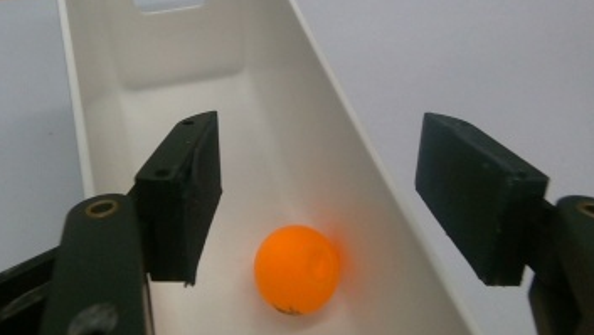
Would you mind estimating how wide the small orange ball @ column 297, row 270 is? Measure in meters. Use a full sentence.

The span of the small orange ball @ column 297, row 270 from edge to edge is 0.043 m.

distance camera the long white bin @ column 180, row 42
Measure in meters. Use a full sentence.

The long white bin @ column 180, row 42 has a depth from the camera of 0.234 m.

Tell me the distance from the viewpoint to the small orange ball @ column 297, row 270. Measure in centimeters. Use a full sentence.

Measured from the camera, the small orange ball @ column 297, row 270 is 17.8 cm away.

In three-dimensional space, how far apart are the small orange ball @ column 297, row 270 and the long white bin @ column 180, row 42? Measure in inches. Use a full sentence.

The distance from the small orange ball @ column 297, row 270 to the long white bin @ column 180, row 42 is 6.1 in.

